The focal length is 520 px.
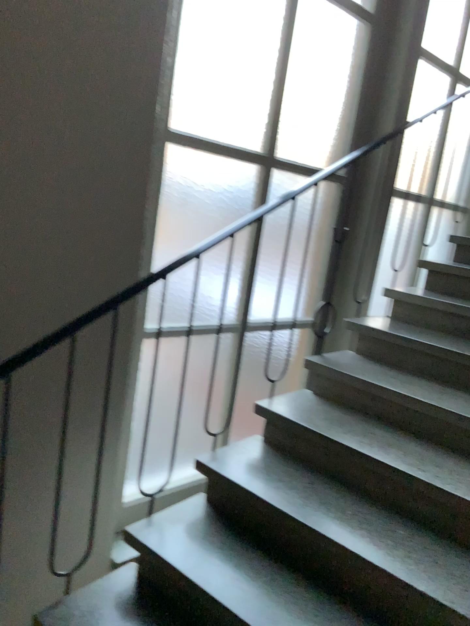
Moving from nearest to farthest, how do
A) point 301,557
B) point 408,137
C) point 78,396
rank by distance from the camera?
point 301,557 → point 78,396 → point 408,137

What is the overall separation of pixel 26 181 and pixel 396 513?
1.60 meters

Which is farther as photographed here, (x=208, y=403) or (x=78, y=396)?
(x=208, y=403)

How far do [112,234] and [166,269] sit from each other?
24cm

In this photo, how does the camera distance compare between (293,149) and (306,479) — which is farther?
(293,149)

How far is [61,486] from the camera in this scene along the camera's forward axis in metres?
1.92

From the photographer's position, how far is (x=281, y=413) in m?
2.10

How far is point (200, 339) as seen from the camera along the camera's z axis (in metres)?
2.62

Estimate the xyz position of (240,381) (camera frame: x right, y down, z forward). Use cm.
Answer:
(3, 41, 282)

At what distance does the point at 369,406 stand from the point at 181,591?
41.2 inches

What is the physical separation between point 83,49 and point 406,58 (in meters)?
1.97

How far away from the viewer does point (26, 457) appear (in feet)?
5.90

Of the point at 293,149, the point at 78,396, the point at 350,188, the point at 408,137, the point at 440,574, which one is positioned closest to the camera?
the point at 440,574

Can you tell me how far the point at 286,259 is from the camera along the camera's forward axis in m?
3.14

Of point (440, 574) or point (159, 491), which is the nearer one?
point (440, 574)

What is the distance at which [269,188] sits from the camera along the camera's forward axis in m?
2.61

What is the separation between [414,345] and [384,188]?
3.23 feet

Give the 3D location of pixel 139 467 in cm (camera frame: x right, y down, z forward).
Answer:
(-41, 70, 229)

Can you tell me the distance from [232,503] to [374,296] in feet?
4.64

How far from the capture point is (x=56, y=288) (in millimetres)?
1729

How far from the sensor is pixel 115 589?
5.88 feet

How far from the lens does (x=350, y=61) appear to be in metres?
2.93

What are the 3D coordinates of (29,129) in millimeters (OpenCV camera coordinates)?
(-605, -522, 1550)
